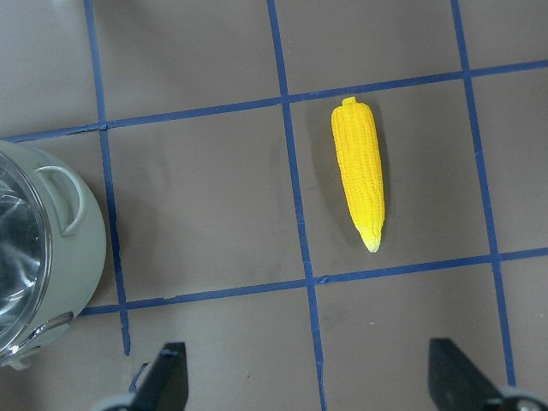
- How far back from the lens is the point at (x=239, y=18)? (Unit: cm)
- 51.9 cm
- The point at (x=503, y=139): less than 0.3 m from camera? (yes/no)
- No
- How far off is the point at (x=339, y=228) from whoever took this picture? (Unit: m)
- 0.509 m
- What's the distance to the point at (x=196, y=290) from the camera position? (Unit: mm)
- 513 mm
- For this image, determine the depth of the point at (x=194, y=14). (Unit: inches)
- 20.5 in
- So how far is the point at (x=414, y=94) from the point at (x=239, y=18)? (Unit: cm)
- 24.8 cm
